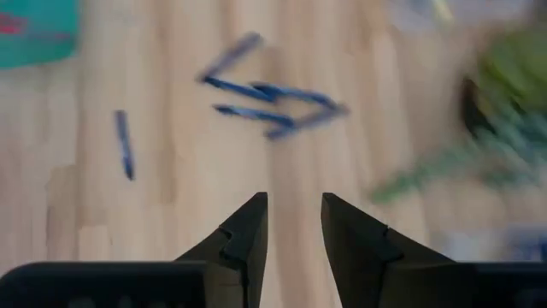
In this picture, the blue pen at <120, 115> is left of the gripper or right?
Left.
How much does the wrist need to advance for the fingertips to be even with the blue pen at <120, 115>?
0.241m.
